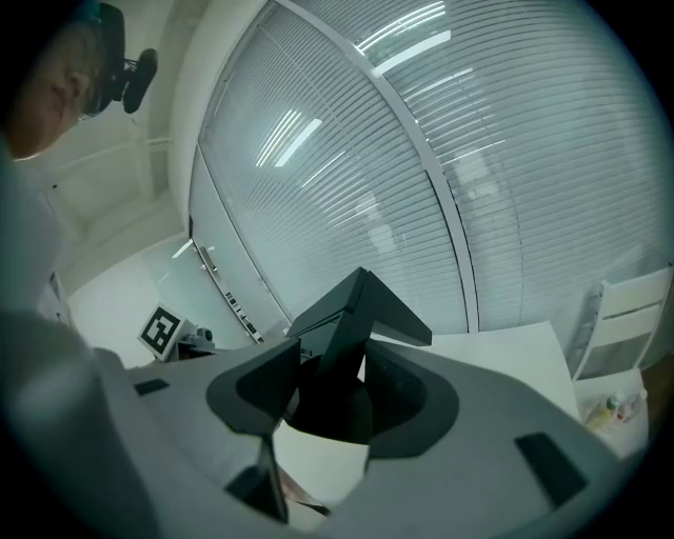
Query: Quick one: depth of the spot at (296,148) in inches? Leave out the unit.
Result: 19.9
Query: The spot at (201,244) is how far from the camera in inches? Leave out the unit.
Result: 89.8
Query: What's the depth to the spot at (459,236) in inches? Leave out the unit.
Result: 13.7
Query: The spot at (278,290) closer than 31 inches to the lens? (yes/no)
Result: no
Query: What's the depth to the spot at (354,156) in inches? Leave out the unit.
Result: 16.8
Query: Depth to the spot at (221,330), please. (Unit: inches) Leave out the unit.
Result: 93.2
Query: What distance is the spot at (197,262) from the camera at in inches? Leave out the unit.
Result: 91.1
